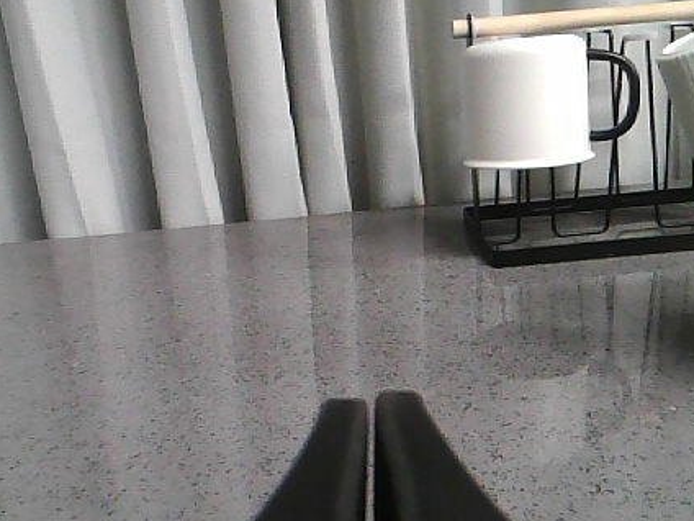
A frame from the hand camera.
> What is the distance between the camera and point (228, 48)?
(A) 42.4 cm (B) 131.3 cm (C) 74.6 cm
C
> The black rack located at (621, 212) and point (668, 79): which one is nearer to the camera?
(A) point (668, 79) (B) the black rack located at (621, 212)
A
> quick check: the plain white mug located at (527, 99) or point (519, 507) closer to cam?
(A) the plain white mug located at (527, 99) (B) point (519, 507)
B
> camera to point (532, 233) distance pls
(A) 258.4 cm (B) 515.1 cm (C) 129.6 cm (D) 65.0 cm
D
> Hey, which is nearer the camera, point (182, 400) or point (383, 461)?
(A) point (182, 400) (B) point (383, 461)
B
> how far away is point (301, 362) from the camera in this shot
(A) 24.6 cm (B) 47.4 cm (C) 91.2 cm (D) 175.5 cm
B
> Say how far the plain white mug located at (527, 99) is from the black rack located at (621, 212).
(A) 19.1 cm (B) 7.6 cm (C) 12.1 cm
A
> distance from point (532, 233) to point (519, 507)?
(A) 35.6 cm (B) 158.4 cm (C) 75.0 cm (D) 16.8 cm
A
